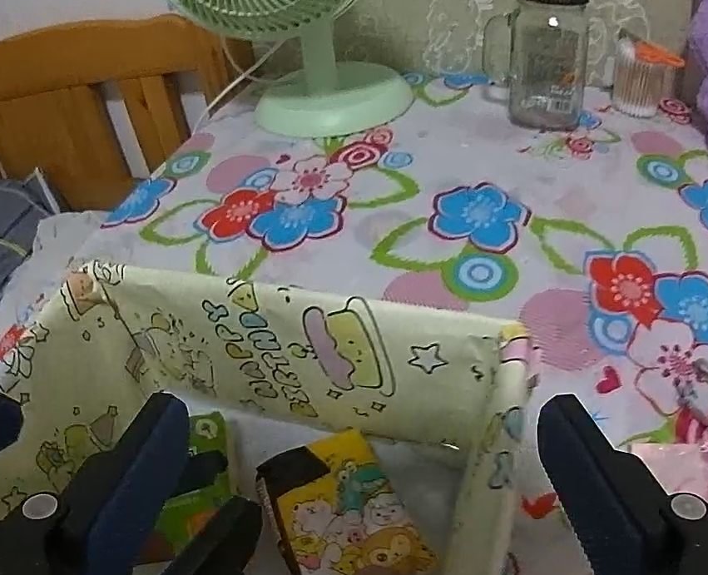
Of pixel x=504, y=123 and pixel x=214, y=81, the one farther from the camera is pixel x=214, y=81.
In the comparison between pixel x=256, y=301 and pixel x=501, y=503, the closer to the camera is pixel x=501, y=503.
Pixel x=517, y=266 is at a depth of 0.33 meters.
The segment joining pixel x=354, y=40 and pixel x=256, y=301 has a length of 0.51 meters.
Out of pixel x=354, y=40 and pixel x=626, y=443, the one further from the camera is pixel x=354, y=40.
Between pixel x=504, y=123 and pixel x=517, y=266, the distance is 0.21 meters.
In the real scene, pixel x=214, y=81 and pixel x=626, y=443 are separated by 0.64 meters, point to point.
